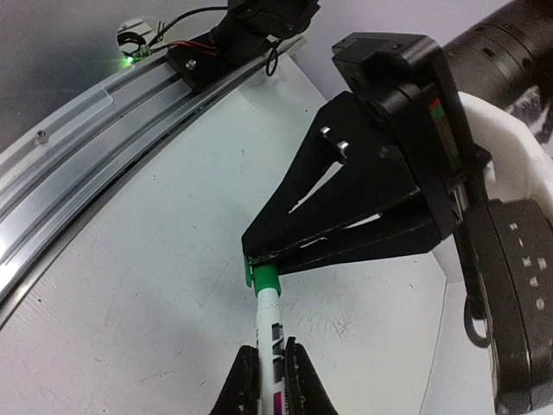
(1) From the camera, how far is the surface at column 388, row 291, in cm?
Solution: The depth is 50.4cm.
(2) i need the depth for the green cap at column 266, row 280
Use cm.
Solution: Roughly 12.1cm.
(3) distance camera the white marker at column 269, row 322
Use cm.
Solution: The white marker at column 269, row 322 sits about 10.2cm away.
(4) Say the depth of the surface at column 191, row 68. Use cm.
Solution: The depth is 33.0cm.
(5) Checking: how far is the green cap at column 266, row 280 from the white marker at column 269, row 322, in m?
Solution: Close to 0.022m.
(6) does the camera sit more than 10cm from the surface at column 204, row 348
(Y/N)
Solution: Y.
